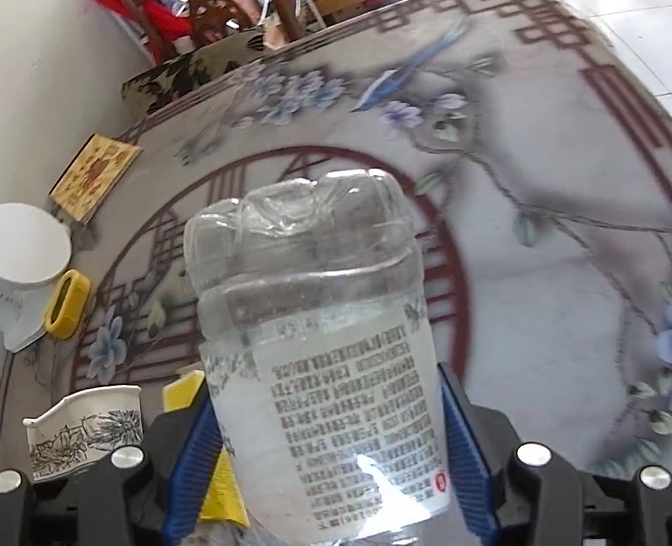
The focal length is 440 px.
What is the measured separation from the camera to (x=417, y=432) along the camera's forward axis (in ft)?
0.32

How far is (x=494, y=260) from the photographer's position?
11.89 inches

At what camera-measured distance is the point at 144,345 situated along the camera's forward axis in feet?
1.32

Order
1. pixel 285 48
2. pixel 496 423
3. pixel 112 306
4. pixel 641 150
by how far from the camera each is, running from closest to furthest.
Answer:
pixel 496 423 → pixel 641 150 → pixel 112 306 → pixel 285 48

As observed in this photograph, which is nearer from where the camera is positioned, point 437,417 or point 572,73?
point 437,417

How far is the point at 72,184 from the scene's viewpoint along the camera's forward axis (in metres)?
0.67

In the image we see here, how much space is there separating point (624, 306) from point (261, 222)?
25.6 cm

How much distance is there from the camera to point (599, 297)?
0.26 m

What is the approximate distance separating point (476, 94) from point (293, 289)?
37.5 cm

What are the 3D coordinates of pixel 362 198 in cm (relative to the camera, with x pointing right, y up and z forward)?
(0.7, 1.8, 10.7)

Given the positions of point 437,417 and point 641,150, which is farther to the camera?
point 641,150

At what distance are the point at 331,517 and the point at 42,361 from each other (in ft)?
1.78

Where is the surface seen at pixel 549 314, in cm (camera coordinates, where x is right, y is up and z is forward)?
(14.3, -2.9, 26.6)

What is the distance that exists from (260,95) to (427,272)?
37.5 cm

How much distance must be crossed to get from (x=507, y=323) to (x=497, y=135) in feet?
0.58

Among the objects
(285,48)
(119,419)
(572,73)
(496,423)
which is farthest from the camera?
(285,48)

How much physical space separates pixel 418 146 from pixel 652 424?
303mm

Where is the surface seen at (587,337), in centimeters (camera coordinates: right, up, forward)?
(16.3, -4.3, 24.7)

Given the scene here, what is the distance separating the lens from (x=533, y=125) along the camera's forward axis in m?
0.35

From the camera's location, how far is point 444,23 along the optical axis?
477 mm

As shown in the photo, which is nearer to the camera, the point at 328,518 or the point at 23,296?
the point at 328,518

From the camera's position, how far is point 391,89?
0.45 m

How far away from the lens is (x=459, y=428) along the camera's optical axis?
0.307 feet
